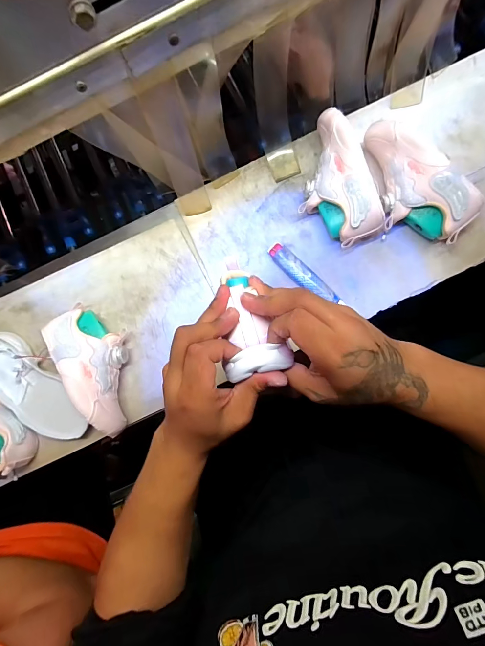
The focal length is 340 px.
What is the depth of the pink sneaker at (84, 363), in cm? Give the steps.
Edges: (65, 312), (121, 431)
True size across the view ≈ 18.8 cm
Apparent size = √((121 - 65)² + (431 - 312)²) = 132 px
Distance = focal length · true size / apparent size = 340 · 18.8 / 132 = 48.4 cm
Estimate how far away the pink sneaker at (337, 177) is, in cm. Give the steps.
Edges: (325, 110), (371, 236)
True size across the view ≈ 18.9 cm
Apparent size = √((371 - 325)² + (236 - 110)²) = 134 px
Distance = focal length · true size / apparent size = 340 · 18.9 / 134 = 48.0 cm
